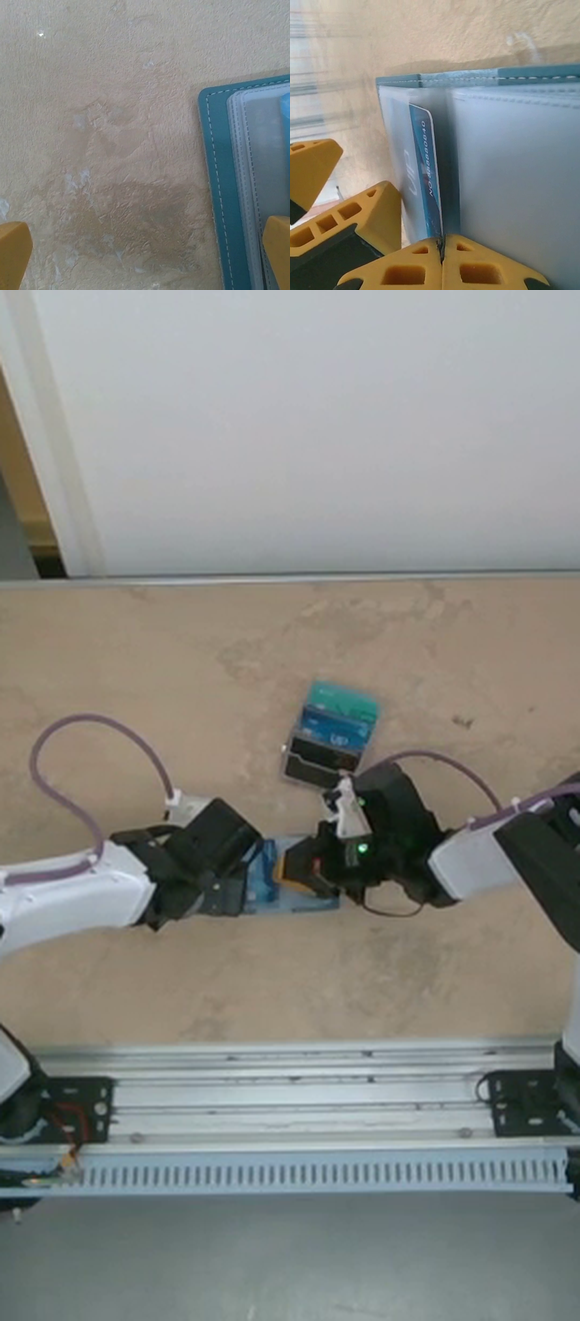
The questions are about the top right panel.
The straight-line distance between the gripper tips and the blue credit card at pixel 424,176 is 3 centimetres.
